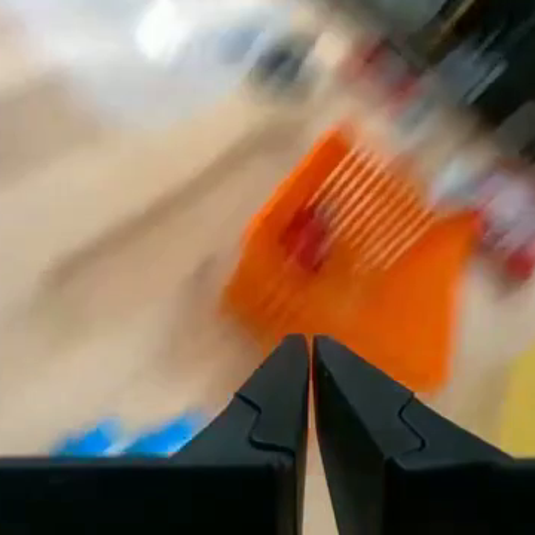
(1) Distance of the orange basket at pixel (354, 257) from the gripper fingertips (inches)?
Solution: 8.6 inches
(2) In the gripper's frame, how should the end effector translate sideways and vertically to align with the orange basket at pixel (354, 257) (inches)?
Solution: right: 1.8 inches and down: 1.8 inches
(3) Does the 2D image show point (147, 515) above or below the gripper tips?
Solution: below
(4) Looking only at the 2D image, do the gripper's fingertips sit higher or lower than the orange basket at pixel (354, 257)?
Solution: lower
